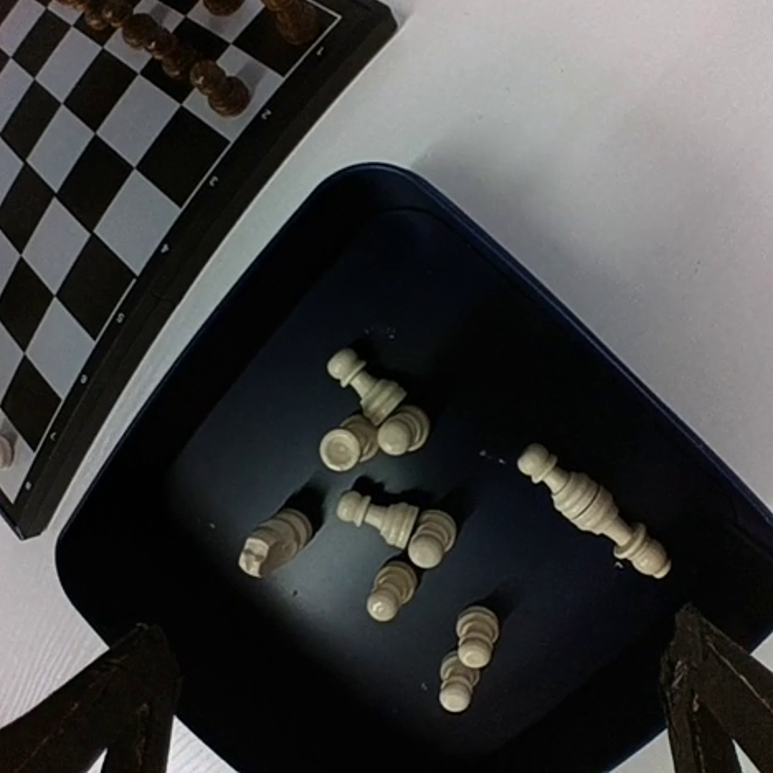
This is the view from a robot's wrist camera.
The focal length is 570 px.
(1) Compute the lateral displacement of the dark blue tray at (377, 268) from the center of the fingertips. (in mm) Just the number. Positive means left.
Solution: +13
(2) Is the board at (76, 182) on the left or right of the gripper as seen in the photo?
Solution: left
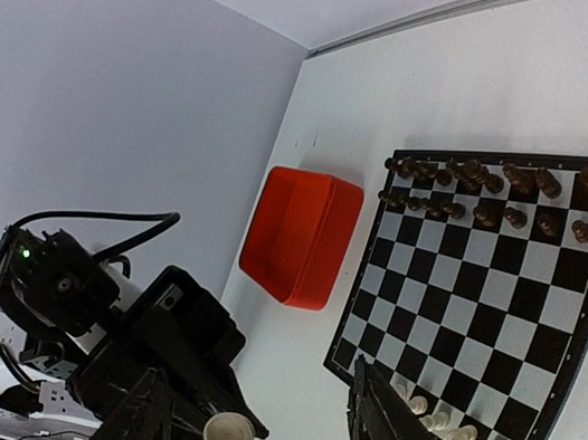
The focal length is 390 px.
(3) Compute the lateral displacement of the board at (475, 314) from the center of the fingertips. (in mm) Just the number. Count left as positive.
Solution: -194
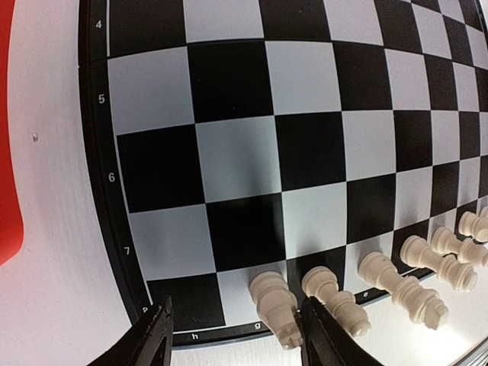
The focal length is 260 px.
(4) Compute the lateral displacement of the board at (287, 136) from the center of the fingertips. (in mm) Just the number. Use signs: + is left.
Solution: -20
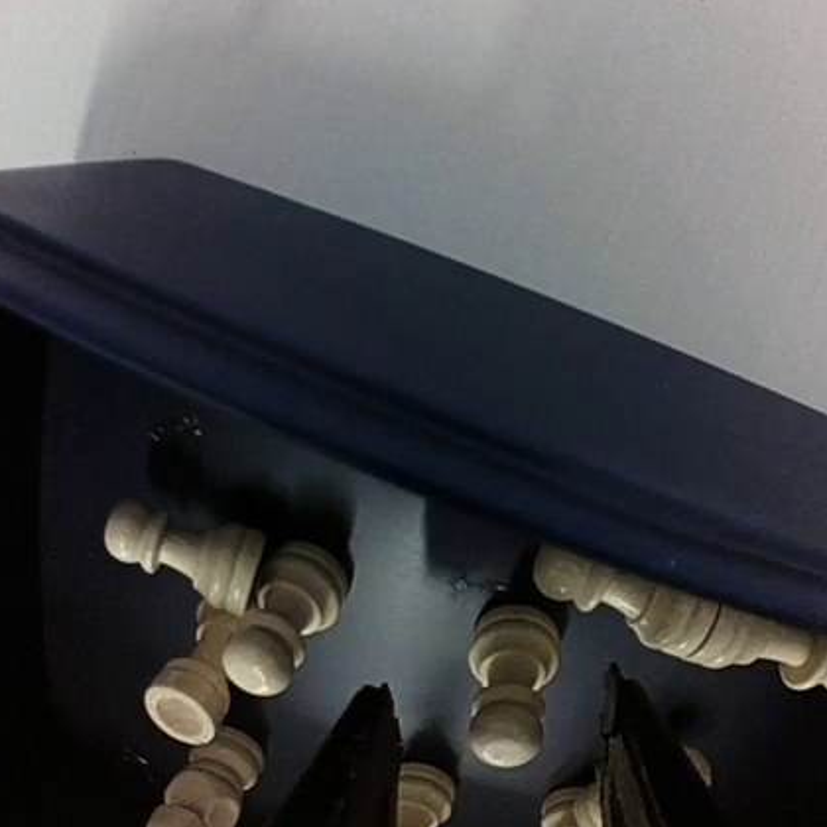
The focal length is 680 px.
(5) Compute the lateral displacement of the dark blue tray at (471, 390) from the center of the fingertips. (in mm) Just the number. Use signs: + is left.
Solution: +2
